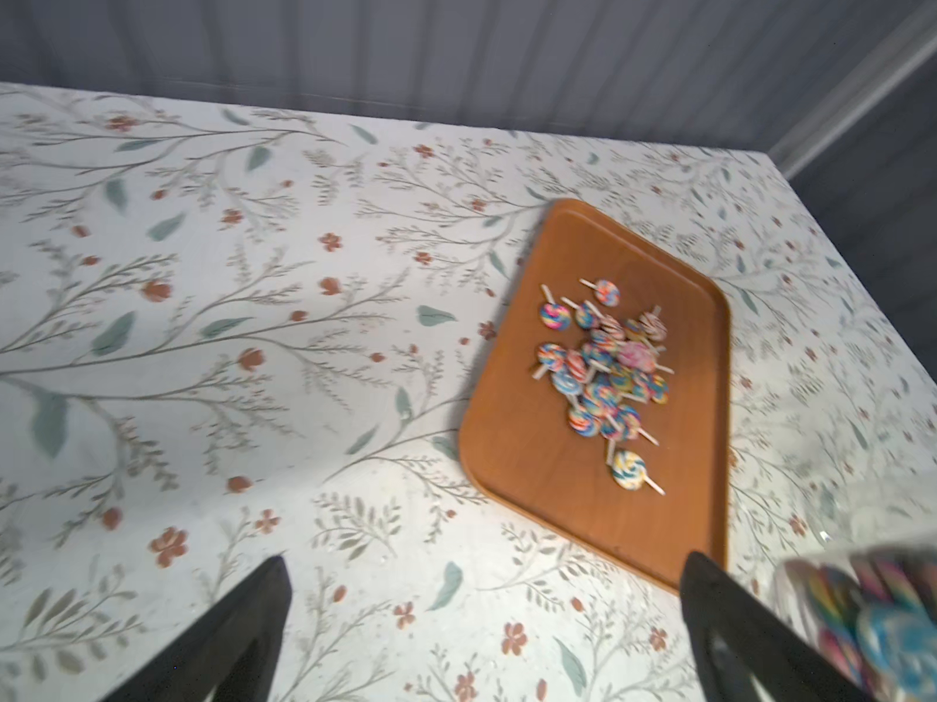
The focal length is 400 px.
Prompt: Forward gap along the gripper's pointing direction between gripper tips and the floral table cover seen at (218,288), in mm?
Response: 198 millimeters

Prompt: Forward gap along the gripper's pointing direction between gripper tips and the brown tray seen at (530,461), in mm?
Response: 159 millimeters

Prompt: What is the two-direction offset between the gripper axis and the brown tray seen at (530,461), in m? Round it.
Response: right: 0.04 meters; down: 0.11 meters

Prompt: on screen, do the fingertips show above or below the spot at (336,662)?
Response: above

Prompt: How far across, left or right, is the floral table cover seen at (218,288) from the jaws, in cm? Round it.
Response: left: 18 centimeters

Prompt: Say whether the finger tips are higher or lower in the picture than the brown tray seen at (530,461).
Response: lower

